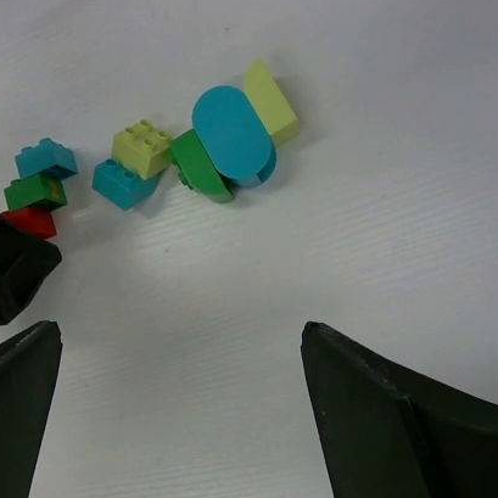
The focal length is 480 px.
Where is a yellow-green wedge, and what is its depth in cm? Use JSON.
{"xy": [272, 99], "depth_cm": 29.0}
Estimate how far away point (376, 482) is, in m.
0.091
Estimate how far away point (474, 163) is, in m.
0.285
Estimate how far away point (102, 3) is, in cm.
36.3
